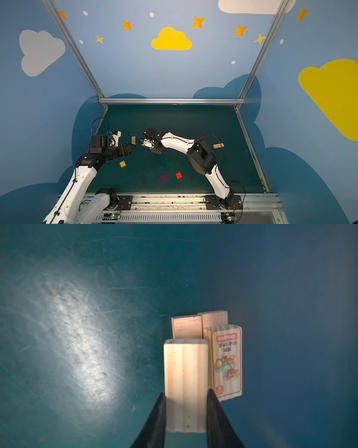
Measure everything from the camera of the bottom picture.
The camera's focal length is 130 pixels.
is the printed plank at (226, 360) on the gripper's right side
yes
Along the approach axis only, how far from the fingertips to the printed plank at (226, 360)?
around 0.022 m
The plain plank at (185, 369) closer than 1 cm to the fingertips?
no
